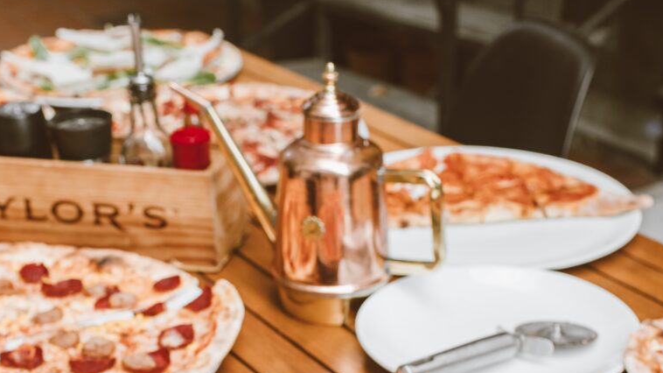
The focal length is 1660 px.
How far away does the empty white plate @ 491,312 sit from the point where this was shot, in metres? 1.29
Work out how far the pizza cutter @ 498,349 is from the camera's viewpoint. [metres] 1.20
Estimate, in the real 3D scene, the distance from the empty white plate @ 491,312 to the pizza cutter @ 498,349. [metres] 0.09
